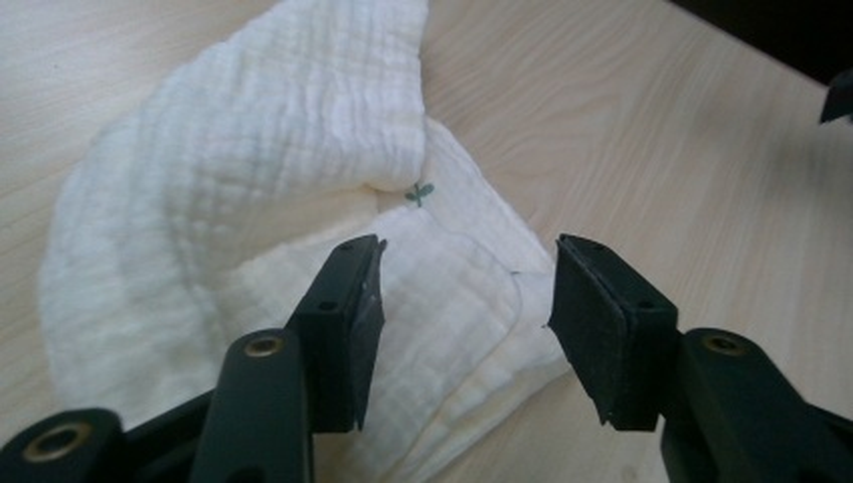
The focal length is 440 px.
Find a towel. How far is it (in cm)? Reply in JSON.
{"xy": [282, 155], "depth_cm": 13.8}
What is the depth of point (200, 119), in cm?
13.2
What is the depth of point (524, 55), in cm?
27.8
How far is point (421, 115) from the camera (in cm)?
19.1
